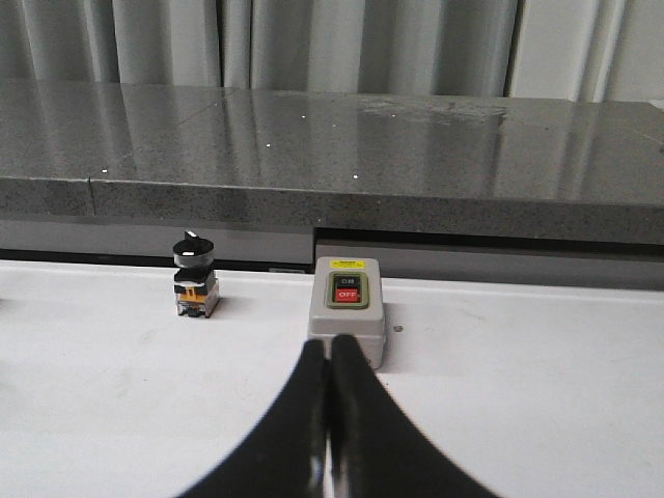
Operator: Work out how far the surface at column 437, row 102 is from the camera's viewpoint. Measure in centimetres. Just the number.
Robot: 97.2
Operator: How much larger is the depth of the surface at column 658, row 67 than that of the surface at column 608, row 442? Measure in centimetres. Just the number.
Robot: 65.9
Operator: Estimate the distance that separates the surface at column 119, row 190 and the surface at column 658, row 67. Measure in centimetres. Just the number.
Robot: 102.1
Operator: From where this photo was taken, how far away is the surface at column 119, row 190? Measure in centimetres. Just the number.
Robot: 50.7
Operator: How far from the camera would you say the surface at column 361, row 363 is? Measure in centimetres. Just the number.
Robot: 9.8
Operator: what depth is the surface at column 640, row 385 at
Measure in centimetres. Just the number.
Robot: 39.4
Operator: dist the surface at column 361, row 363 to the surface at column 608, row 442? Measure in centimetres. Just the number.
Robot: 32.3
